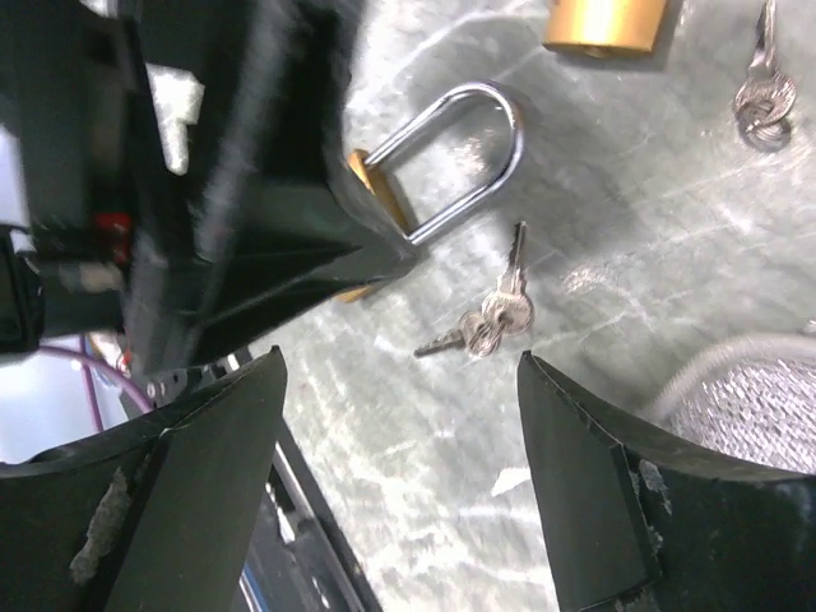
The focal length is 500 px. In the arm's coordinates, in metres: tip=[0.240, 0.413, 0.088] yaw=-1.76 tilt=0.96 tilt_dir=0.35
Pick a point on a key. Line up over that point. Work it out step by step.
Key: pixel (508, 306)
Where the gripper would land: (505, 336)
Error right in the picture ≈ 0.001 m
Error up in the picture ≈ 0.011 m
Picture right, in the arm's axes = (cos(yaw), sin(yaw)) = (cos(-1.76), sin(-1.76)) = (-0.188, -0.982)
Picture up, in the arm's axes = (-sin(yaw), cos(yaw)) = (0.982, -0.188)
Move = error right × picture right + error up × picture up = 0.001 × (-0.188, -0.982) + 0.011 × (0.982, -0.188) = (0.011, -0.003) m
Goal = tip + move = (0.240, 0.413) + (0.011, -0.003) = (0.251, 0.410) m
Distance to move = √(0.011² + (-0.003)²) = 0.011 m
Already lined up (within 0.02 m)? 0.011 < 0.02, so yes
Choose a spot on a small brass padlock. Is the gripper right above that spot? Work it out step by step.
Small brass padlock: pixel (599, 28)
Where the gripper would land: (505, 336)
Error right in the picture ≈ 0.039 m
Error up in the picture ≈ 0.104 m
Picture right, in the arm's axes = (cos(yaw), sin(yaw)) = (cos(-1.76), sin(-1.76)) = (-0.188, -0.982)
Picture up, in the arm's axes = (-sin(yaw), cos(yaw)) = (0.982, -0.188)
Move = error right × picture right + error up × picture up = 0.039 × (-0.188, -0.982) + 0.104 × (0.982, -0.188) = (0.095, -0.058) m
Goal = tip + move = (0.240, 0.413) + (0.095, -0.058) = (0.335, 0.355) m
Distance to move = √(0.095² + (-0.058)²) = 0.111 m
Lined up (within 0.02 m)? 0.111 ≥ 0.02, so no
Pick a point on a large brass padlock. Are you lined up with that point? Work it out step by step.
Large brass padlock: pixel (454, 209)
Where the gripper would land: (505, 336)
Error right in the picture ≈ -0.024 m
Error up in the picture ≈ 0.051 m
Picture right, in the arm's axes = (cos(yaw), sin(yaw)) = (cos(-1.76), sin(-1.76)) = (-0.188, -0.982)
Picture up, in the arm's axes = (-sin(yaw), cos(yaw)) = (0.982, -0.188)
Move = error right × picture right + error up × picture up = -0.024 × (-0.188, -0.982) + 0.051 × (0.982, -0.188) = (0.055, 0.014) m
Goal = tip + move = (0.240, 0.413) + (0.055, 0.014) = (0.295, 0.427) m
Distance to move = √(0.055² + 0.014²) = 0.057 m
Lined up (within 0.02 m)? 0.057 ≥ 0.02, so no
